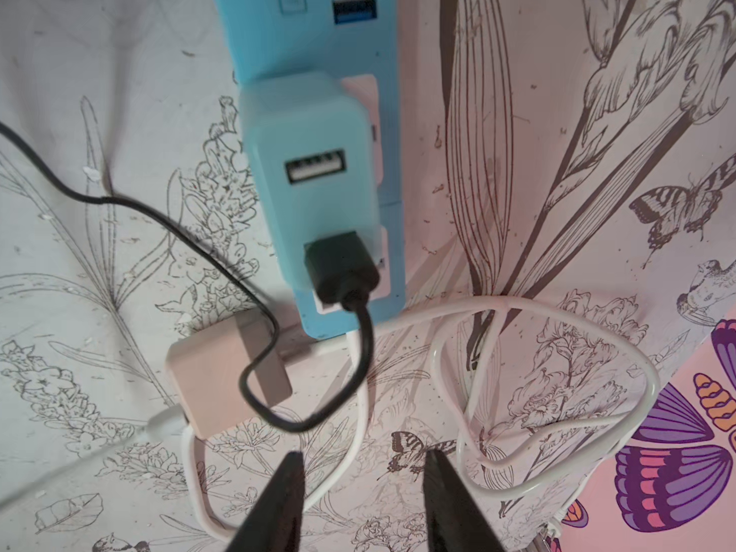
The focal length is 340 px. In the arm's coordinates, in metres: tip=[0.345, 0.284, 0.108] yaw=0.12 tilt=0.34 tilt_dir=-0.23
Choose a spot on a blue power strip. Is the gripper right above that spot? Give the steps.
Blue power strip: pixel (297, 27)
Where the gripper would land: (306, 278)
Gap right in the image ≈ 0.001 m
Gap up in the image ≈ 0.098 m
Image right, in the arm's axes = (cos(yaw), sin(yaw)) = (cos(0.12), sin(0.12)) = (0.993, 0.120)
Image up, in the arm's axes = (-sin(yaw), cos(yaw)) = (-0.120, 0.993)
Move = gap right · image right + gap up · image up = 0.001 · (0.993, 0.120) + 0.098 · (-0.120, 0.993) = (-0.011, 0.097) m
Target = tip + move = (0.345, 0.284) + (-0.011, 0.097) = (0.334, 0.381) m
Distance to move = √((-0.011)² + 0.097²) = 0.098 m
Lined up (within 0.02 m)? 0.098 ≥ 0.02, so no
